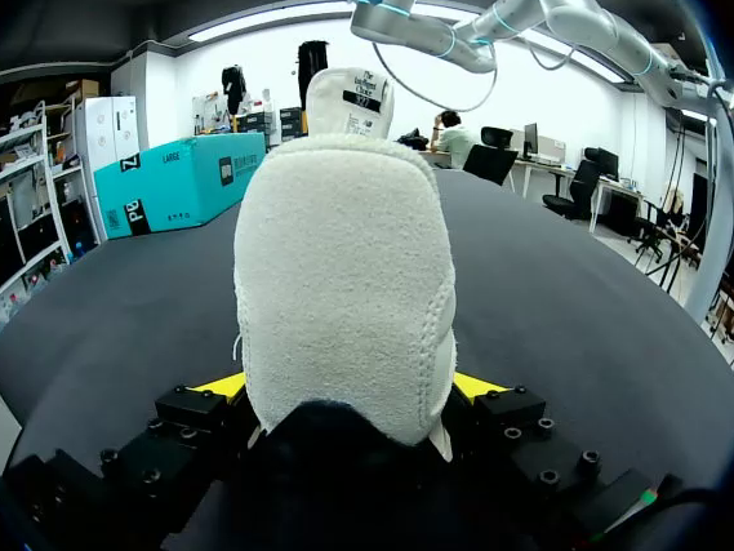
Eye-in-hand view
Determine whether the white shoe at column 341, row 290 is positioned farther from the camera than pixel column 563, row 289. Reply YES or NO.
NO
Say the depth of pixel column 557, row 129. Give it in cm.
273.6
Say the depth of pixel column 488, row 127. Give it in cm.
167.2
